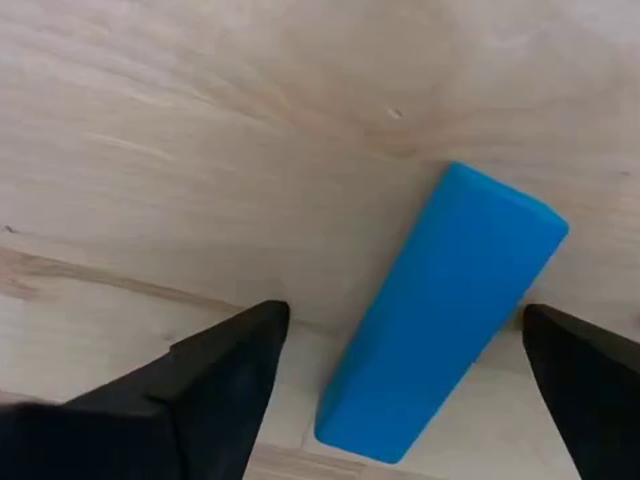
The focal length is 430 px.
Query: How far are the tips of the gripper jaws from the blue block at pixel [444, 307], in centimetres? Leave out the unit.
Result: 2.1
